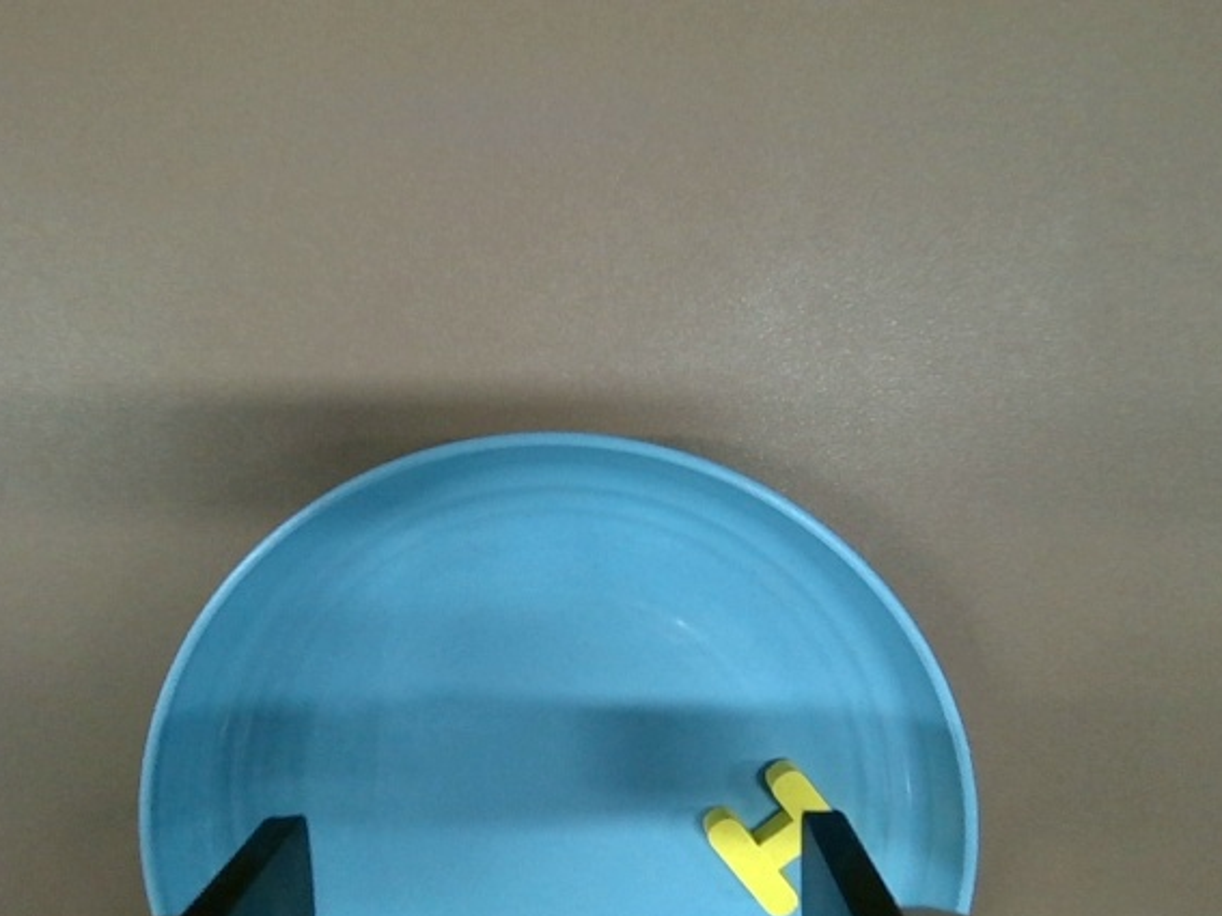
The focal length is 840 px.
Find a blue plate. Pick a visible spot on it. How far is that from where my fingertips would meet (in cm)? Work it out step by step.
Where the fingertips would meet: at (557, 824), depth ~ 16.4 cm
Blue plate: at (524, 651), depth ~ 21.1 cm
Forward = object depth - fingertip depth = 21.1 - 16.4 = 4.7 cm
Right of the fingertips ~ -1.1 cm
Down from the fingertips ~ -2.7 cm
Distance = sqrt(forward**2 + right**2 + down**2) = sqrt(4.7**2 + (-1.1)**2 + (-2.7)**2) = 5.5 cm
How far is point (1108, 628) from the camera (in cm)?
21.2
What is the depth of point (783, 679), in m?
0.210
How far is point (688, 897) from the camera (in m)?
0.219
